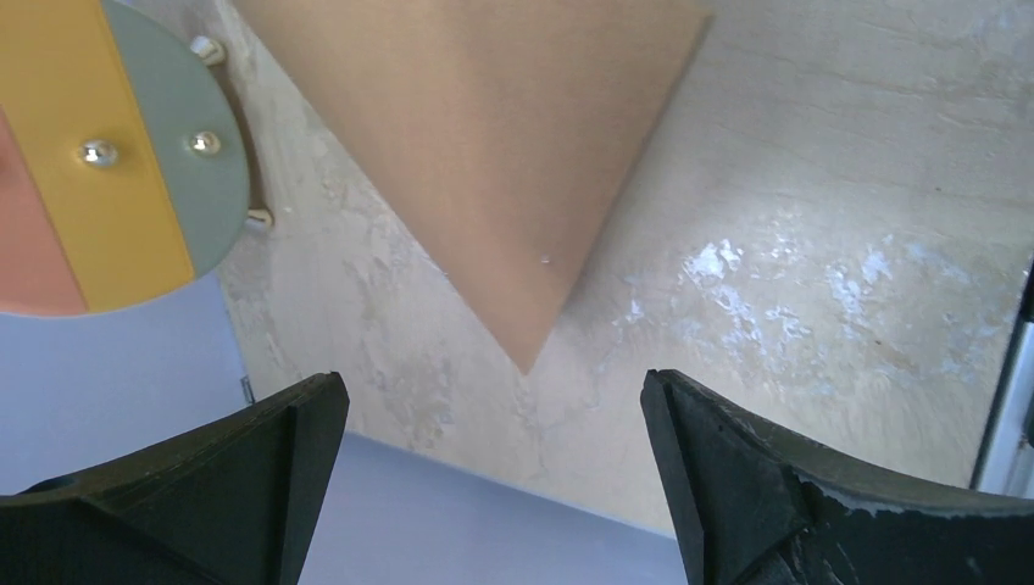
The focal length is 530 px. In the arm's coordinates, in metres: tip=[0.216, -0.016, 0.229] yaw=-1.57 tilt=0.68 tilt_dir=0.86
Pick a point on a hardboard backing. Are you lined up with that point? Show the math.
Hardboard backing: at (489, 100)
Spot straight below the gripper: (694, 219)
Error right in the picture ≈ -0.146 m
Error up in the picture ≈ 0.064 m
Picture right, in the arm's axes = (cos(yaw), sin(yaw)) = (cos(-1.57), sin(-1.57)) = (0.001, -1.000)
Picture up, in the arm's axes = (-sin(yaw), cos(yaw)) = (1.000, 0.001)
Move = error right * picture right + error up * picture up = -0.146 * (0.001, -1.000) + 0.064 * (1.000, 0.001) = (0.064, 0.146) m
New position = tip + move = (0.216, -0.016) + (0.064, 0.146) = (0.280, 0.130) m
Length of the move = sqrt(0.064^2 + 0.146^2) = 0.159 m
Lined up (within 0.02 m)? 0.159 >= 0.02, so no
